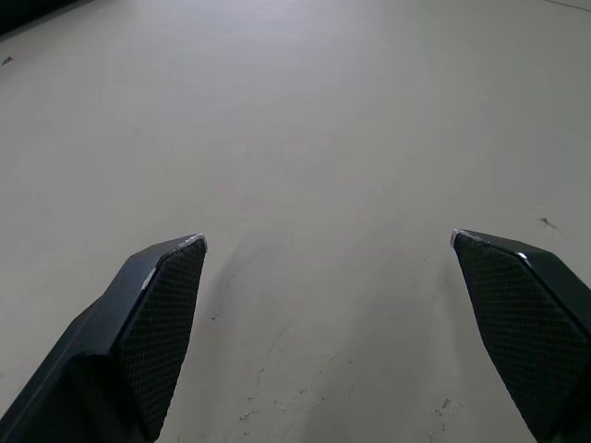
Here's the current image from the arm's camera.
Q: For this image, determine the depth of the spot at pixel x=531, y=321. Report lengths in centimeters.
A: 6.7
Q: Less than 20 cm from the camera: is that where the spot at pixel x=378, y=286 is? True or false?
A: True
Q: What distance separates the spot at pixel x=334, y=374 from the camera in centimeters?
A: 9.6
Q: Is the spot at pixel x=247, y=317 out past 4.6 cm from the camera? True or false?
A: True
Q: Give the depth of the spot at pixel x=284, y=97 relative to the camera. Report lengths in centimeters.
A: 16.9
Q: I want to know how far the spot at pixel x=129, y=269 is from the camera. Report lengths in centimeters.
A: 7.0
